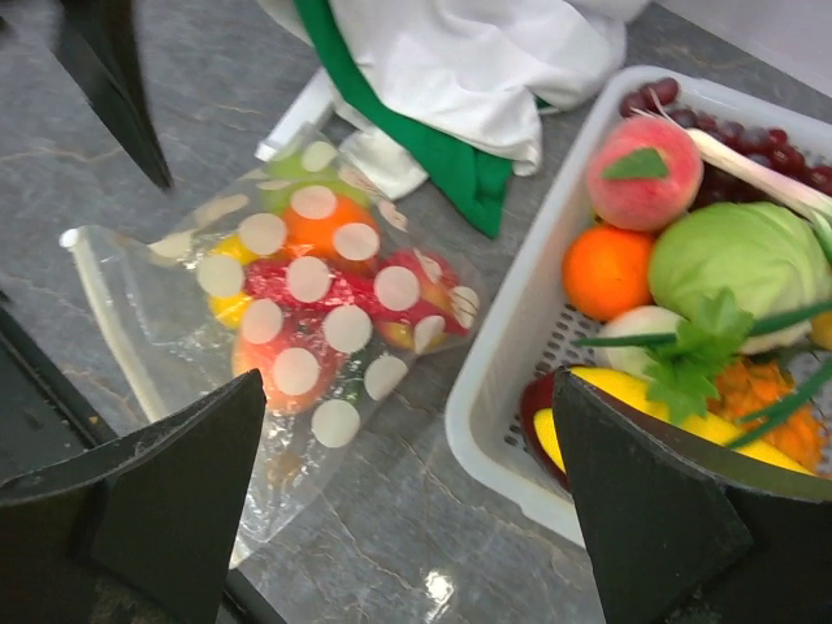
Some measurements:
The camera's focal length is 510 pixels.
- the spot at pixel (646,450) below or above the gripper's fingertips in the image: below
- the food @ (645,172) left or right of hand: right
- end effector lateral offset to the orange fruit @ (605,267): right: 14.1 cm
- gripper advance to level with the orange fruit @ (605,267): 17.9 cm
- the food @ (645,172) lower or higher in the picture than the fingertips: higher
